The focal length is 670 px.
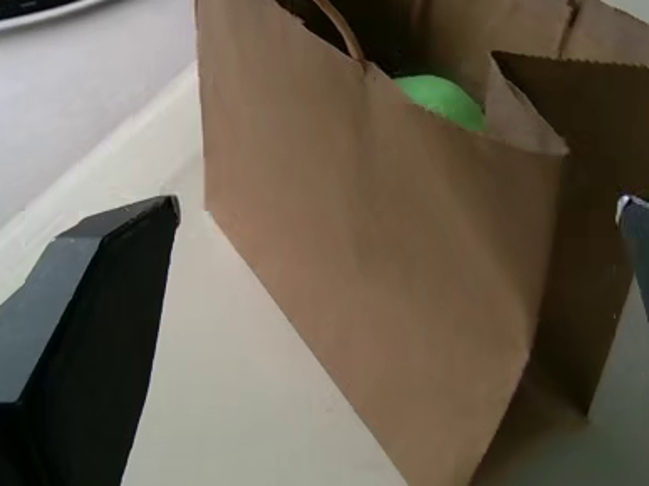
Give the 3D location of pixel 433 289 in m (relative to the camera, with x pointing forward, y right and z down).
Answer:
(0.178, 0.029, 0.012)

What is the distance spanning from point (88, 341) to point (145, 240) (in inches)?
0.85

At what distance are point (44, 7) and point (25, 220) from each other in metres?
0.221

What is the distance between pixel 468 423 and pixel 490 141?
85 mm

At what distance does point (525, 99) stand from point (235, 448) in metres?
0.150

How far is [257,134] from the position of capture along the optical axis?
238mm

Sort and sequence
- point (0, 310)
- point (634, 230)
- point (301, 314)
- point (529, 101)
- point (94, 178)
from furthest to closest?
point (94, 178) > point (301, 314) > point (529, 101) > point (634, 230) > point (0, 310)

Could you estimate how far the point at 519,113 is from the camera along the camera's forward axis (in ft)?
0.463

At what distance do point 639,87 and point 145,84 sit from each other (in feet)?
1.017

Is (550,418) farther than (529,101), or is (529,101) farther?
(550,418)

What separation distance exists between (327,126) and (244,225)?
94mm

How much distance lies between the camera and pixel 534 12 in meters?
0.207

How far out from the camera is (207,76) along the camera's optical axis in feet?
0.851

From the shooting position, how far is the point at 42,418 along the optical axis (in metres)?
0.064

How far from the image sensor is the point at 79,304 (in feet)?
0.231

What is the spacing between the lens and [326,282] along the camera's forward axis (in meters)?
0.230

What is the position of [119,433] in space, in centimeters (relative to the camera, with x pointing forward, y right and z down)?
(8.1, -2.4, 2.3)

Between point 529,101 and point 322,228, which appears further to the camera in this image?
point 322,228

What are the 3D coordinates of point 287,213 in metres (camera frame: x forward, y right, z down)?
(0.237, -0.013, -0.011)

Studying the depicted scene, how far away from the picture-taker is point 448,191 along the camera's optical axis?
15.8 centimetres

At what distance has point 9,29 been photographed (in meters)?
0.442

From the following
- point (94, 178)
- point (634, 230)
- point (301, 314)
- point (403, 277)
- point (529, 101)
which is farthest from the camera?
point (94, 178)

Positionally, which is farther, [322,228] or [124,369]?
[322,228]
